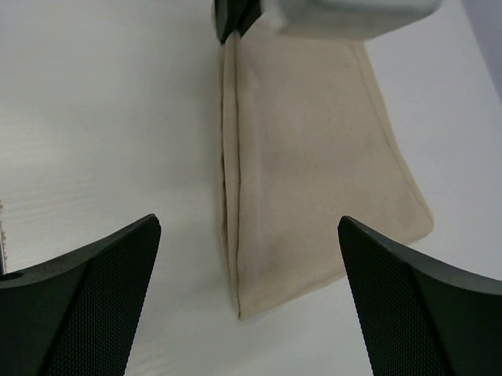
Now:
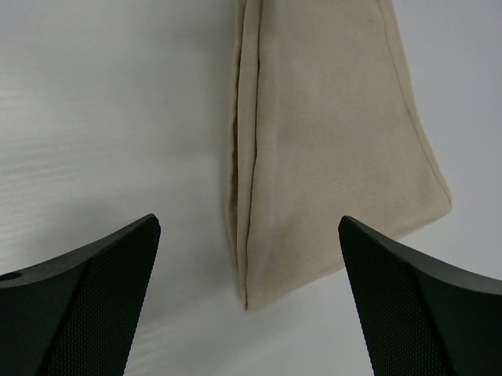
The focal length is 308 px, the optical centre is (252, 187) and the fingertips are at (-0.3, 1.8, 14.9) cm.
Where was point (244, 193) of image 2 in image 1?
[232, 216]
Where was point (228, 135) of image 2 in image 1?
[218, 168]
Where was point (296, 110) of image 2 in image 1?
[280, 143]
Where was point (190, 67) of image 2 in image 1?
[183, 114]
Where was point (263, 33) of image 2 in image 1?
[239, 84]
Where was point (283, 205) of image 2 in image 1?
[271, 226]
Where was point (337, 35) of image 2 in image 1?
[315, 79]
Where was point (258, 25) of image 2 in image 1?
[234, 78]
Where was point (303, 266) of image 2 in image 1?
[291, 280]
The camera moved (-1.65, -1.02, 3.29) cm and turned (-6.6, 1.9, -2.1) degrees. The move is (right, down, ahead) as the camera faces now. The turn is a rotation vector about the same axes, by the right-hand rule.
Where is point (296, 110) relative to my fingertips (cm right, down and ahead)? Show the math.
Match in image 1: (280, 143)
Lens distortion: small
Corrected for the turn = (280, 143) rotated by (6.6, -1.9, 2.1) degrees = (273, 107)
Parallax in x = 273 - 296 = -23 px
Pixels from centre = 273 - 252 = 21 px
Depth = (focal length * move right - pixels from centre * move ahead) / parallax = (308 * (-1.65) - 21 * 3.29) / (-23) = (-508.2 - 69.09) / (-23) = -577.29 / (-23) = 25.1 cm
Right of the camera = (x - centre x) * depth / focal length = (296 - 252) * 25.1 / 308 = 3.6 cm
Down from the camera = (y - centre y) * depth / focal length = (110 - 187) * 25.1 / 308 = -6.3 cm
From the fingertips = (right, down, depth) - fingertips = (3.6, -6.3, 25.1) - (-0.3, 1.8, 14.9) = (3.9, -8.1, 10.2) cm
Between the fingers? no
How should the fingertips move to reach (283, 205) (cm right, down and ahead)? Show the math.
Match in image 1: (271, 226)
Lens distortion: small
Corrected for the turn = (271, 226) rotated by (6.6, -1.9, 2.1) degrees = (260, 191)
Parallax in x = 260 - 283 = -23 px
Pixels from centre = 260 - 252 = 8 px
Depth = (focal length * move right - pixels from centre * move ahead) / parallax = (308 * (-1.65) - 8 * 3.29) / (-23) = (-508.2 - 26.32) / (-23) = -534.52 / (-23) = 23.2 cm
Right of the camera = (x - centre x) * depth / focal length = (283 - 252) * 23.2 / 308 = 2.3 cm
Down from the camera = (y - centre y) * depth / focal length = (205 - 187) * 23.2 / 308 = 1.4 cm
From the fingertips = (right, down, depth) - fingertips = (2.3, 1.4, 23.2) - (-0.3, 1.8, 14.9) = (2.6, -0.4, 8.3) cm
Between the fingers? no
